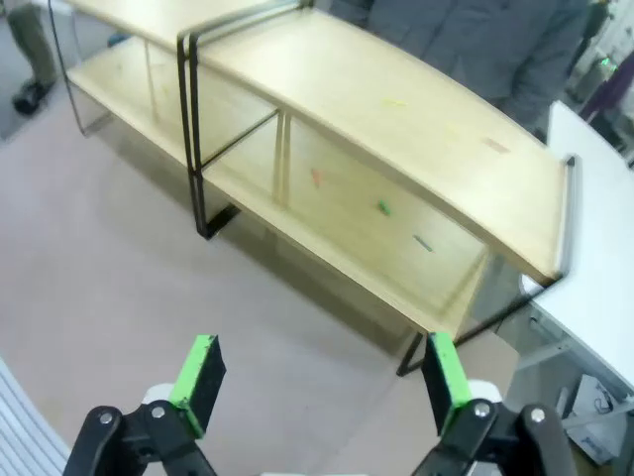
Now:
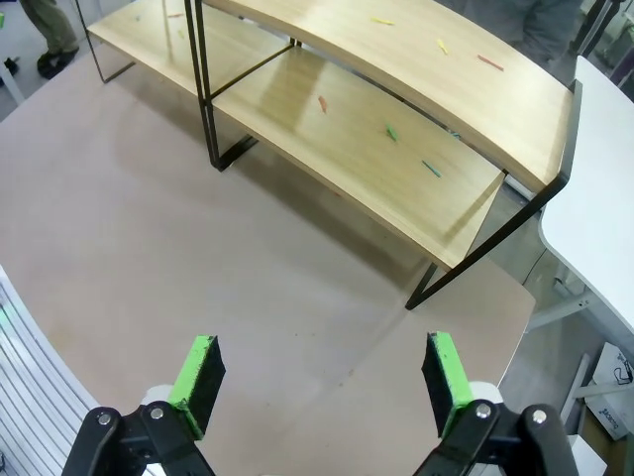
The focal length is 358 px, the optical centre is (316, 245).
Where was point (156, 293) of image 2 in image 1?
[145, 366]
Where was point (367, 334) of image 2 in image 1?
[360, 403]
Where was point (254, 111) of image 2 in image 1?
[244, 184]
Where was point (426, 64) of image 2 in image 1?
[434, 154]
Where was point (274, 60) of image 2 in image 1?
[263, 127]
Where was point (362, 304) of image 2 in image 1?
[354, 374]
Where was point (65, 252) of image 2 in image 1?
[48, 319]
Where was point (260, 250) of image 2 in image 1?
[250, 323]
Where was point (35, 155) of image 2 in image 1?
[12, 209]
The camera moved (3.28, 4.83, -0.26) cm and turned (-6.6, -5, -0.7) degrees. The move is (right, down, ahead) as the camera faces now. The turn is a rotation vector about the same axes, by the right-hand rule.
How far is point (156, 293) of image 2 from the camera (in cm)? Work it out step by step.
Match in image 1: (145, 366)
Lens distortion: too large to triangulate
Depth by eye ≈ 50.9 cm
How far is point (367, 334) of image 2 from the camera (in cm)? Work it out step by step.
Match in image 1: (360, 403)
Lens distortion: too large to triangulate
Depth by eye ≈ 52.3 cm
